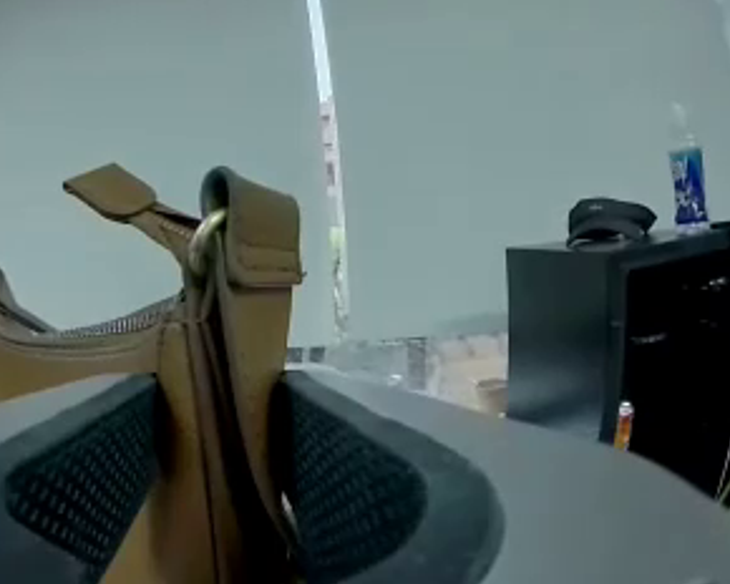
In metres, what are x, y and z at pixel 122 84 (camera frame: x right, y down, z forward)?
(-0.801, -0.692, 0.969)

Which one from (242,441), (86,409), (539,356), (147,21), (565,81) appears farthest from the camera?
(565,81)

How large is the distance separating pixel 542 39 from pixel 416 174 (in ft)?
2.195

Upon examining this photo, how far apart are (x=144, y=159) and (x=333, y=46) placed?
2.411 ft

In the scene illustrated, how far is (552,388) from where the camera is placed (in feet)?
2.656

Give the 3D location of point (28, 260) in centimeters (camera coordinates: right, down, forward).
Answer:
(-118.4, -4.1, 102.3)

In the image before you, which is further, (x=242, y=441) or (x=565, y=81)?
(x=565, y=81)

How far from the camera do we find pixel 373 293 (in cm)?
117.6

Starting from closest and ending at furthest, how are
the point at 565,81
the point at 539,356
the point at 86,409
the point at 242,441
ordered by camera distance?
the point at 86,409
the point at 242,441
the point at 539,356
the point at 565,81

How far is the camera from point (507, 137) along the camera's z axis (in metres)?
1.159

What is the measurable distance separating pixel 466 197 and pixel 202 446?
116.9cm

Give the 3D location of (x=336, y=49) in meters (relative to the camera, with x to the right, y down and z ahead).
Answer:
(-0.048, -0.752, 1.051)

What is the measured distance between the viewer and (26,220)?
99.7cm

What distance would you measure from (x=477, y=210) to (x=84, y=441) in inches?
47.61

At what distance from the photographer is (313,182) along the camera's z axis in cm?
112.4

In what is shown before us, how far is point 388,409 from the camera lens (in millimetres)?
93

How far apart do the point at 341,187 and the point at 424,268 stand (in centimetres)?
34.2

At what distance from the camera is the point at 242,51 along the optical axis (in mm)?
1017

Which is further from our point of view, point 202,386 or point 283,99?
point 283,99

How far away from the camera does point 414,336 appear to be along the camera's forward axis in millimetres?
1211

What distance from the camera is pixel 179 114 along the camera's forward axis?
1022mm

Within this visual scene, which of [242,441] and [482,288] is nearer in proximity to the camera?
[242,441]

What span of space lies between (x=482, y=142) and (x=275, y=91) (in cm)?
66.4
